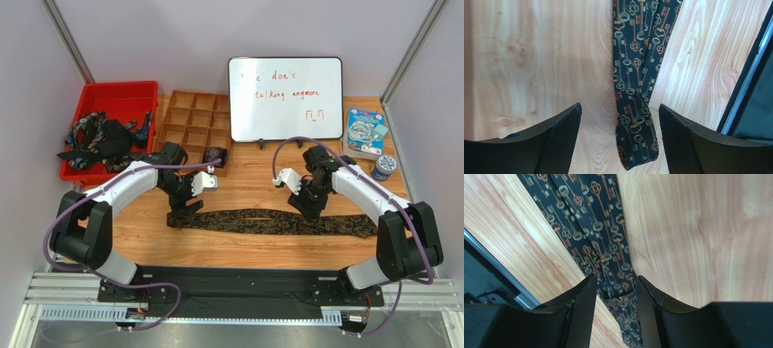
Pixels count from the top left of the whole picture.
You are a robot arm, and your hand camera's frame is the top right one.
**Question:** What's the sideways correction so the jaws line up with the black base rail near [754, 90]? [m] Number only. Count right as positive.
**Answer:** 0.188

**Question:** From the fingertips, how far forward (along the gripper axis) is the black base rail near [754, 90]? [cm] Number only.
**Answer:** 5.8

